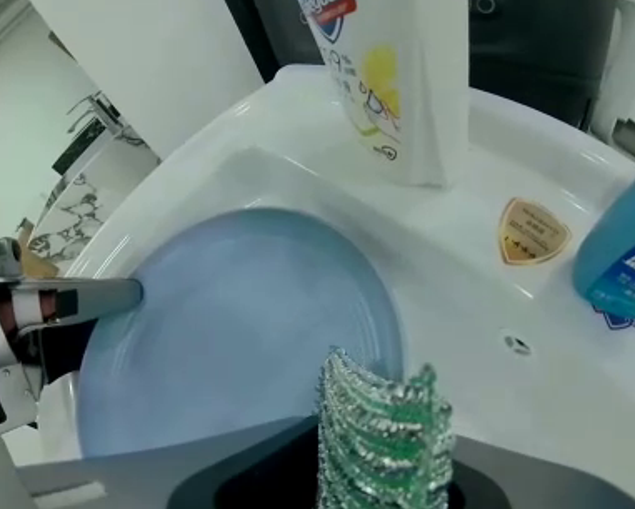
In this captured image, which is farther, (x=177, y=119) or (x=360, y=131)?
(x=177, y=119)

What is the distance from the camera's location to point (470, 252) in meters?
0.117

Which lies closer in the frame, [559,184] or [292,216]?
[559,184]

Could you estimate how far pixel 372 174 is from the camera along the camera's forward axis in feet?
0.547

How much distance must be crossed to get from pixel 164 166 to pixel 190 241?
12.8 cm

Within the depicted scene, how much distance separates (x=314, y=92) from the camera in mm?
246

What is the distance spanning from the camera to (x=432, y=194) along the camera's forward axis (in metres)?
0.142

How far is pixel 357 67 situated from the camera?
0.103 meters

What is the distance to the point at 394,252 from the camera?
0.159 m

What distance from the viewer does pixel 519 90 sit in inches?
5.49

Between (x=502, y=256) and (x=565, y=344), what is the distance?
5.5 centimetres

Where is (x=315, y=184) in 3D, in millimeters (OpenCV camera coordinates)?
(-2, -55, 198)

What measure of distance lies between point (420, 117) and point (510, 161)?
2.95 inches

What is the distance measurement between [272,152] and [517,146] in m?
0.193

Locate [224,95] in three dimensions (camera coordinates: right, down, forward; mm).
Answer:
(-171, -290, 424)

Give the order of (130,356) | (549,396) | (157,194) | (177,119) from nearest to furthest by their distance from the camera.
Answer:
(549,396) < (130,356) < (157,194) < (177,119)

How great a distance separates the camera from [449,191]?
0.138 metres

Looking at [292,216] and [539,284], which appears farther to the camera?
[292,216]

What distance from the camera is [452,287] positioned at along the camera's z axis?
130mm

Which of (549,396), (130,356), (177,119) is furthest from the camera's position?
(177,119)

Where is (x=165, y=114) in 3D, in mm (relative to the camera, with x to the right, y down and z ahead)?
(-257, -242, 383)

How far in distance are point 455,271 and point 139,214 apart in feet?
0.966

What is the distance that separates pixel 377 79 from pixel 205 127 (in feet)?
0.793
